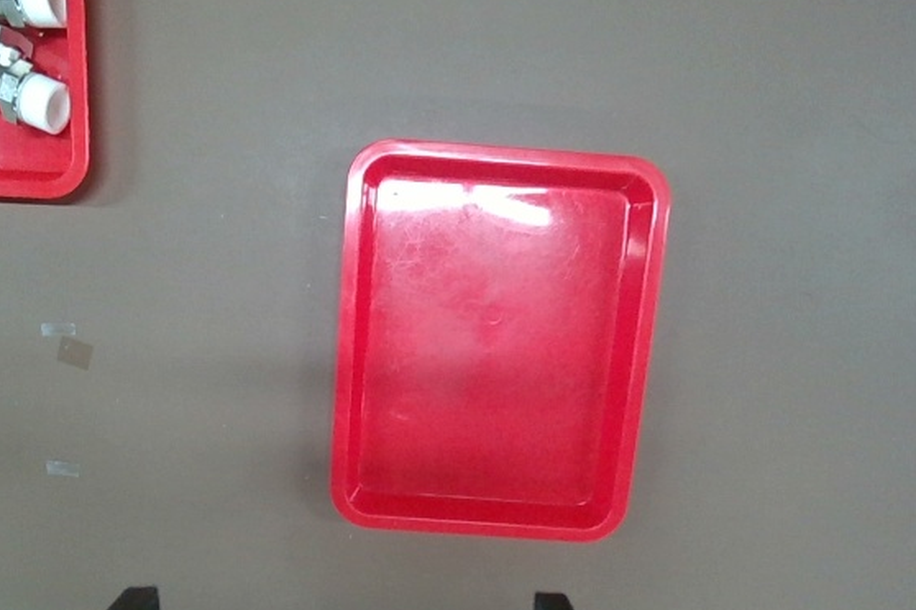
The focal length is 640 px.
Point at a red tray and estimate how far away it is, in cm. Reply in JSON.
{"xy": [501, 266], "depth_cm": 55.2}
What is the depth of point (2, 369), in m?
0.576
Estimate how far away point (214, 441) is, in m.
0.586
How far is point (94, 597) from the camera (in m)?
0.615
